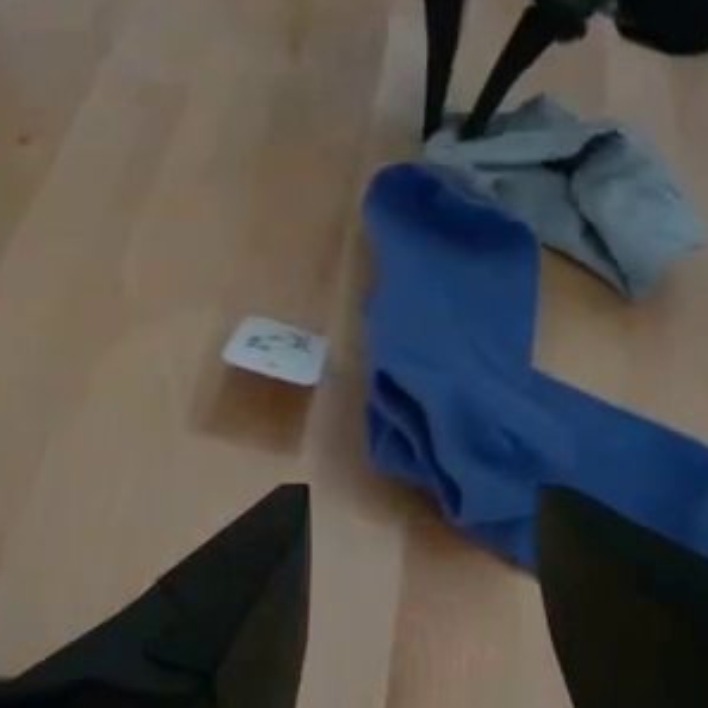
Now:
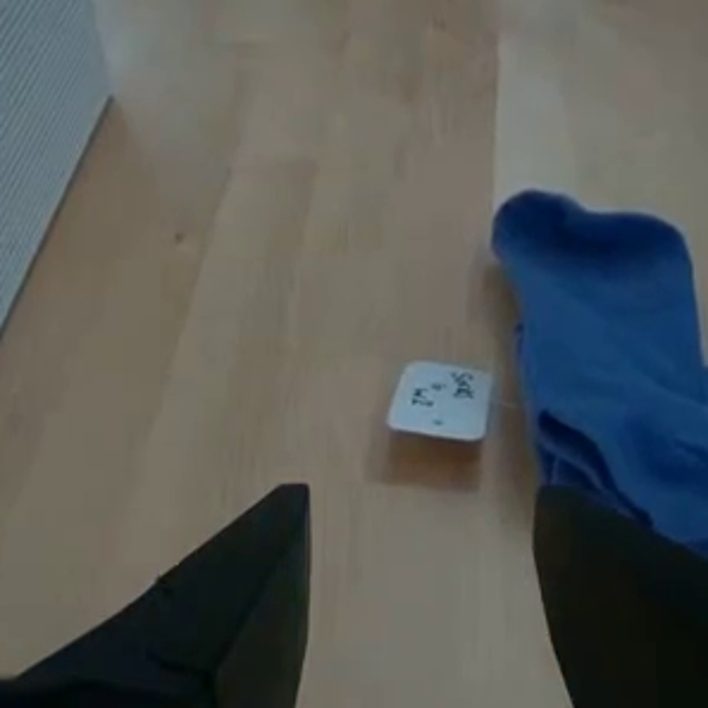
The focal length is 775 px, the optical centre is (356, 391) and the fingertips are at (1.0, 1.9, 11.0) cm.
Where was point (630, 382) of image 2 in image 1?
[465, 365]
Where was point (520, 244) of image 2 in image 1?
[387, 214]
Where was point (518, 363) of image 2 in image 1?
[360, 330]
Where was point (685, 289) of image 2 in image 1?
[529, 291]
